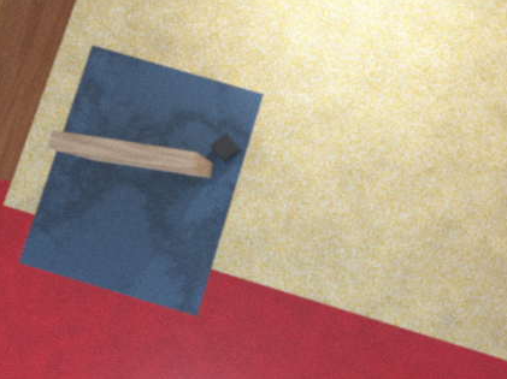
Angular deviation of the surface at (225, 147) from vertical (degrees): 89
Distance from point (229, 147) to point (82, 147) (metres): 0.25
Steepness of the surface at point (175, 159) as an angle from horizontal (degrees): 0
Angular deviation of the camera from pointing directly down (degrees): 3
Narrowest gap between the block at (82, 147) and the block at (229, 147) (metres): 0.02
